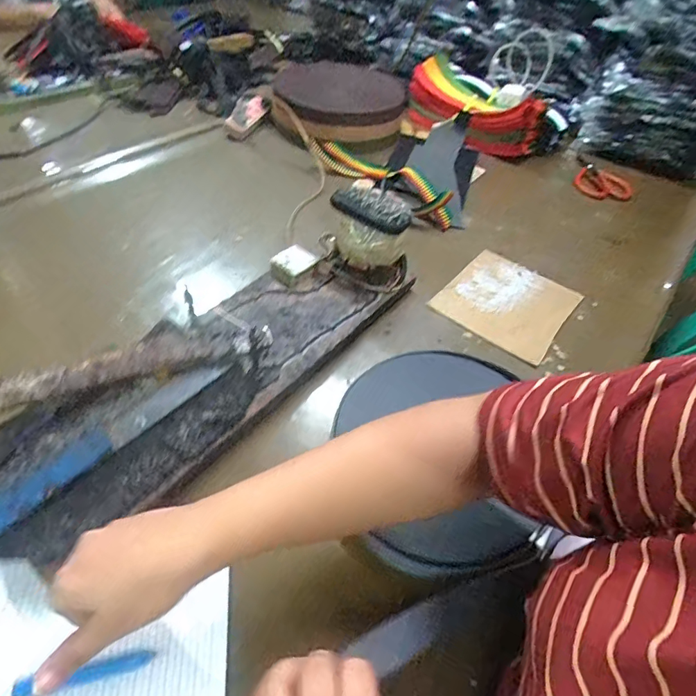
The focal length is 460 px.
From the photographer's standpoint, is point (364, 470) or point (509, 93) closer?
point (364, 470)

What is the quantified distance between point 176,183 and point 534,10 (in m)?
0.736

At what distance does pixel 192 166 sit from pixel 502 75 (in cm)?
68.3

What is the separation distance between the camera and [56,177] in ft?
2.832

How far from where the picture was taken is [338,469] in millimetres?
301

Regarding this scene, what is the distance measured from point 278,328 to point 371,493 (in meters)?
0.271

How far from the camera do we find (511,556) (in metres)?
0.371

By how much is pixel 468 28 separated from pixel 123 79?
0.754m

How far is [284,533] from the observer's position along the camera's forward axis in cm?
28.7

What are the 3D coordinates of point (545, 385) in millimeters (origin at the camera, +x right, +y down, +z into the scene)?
(133, 25, 307)

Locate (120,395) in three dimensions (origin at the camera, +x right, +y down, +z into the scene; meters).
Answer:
(-0.216, 0.045, 0.433)

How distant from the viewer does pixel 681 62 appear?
711 mm

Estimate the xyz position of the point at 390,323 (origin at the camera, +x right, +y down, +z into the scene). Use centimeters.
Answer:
(5.5, -3.1, 58.5)

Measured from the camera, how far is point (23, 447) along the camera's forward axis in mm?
395

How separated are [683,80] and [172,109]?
96.0 centimetres

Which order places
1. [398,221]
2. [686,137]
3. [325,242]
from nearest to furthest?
[398,221] → [325,242] → [686,137]

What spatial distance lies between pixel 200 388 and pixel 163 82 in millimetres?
897

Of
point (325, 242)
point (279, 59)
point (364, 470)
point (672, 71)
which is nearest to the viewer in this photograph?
point (364, 470)

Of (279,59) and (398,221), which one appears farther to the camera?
(279,59)

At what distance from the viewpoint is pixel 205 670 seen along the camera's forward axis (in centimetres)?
32.3

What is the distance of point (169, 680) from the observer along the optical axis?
1.051 ft

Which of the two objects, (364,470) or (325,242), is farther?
(325,242)

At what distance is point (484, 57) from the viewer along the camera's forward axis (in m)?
0.997
